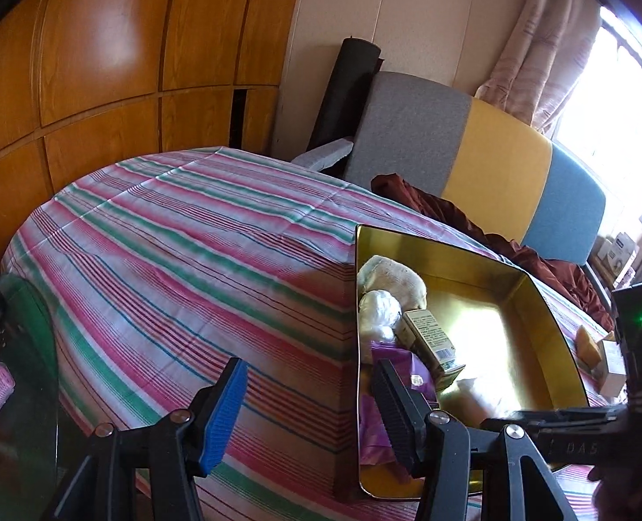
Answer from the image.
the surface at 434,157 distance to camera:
88.7 centimeters
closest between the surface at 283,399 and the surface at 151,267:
the surface at 283,399
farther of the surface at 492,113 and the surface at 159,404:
the surface at 492,113
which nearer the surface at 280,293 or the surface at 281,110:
the surface at 280,293
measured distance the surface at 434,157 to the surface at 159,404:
103.2 centimeters
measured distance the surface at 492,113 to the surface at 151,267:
112.1 centimeters
